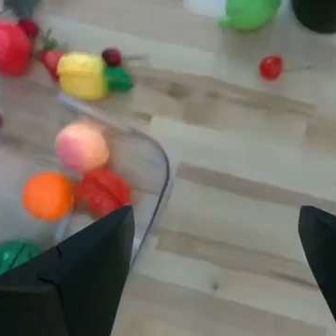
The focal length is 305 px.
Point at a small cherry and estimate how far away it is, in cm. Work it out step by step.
Location: (272, 65)
Edge pixels: (258, 68), (283, 68)
Size in pixels = 283 - 258 = 25 px
Physical size ~ 2.6 cm
Depth = focal length * physical size / size in pixels = 305 * 2.6 / 25 = 31.7 cm
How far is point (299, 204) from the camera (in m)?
0.332
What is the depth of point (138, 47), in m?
0.359
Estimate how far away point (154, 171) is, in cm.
34.4
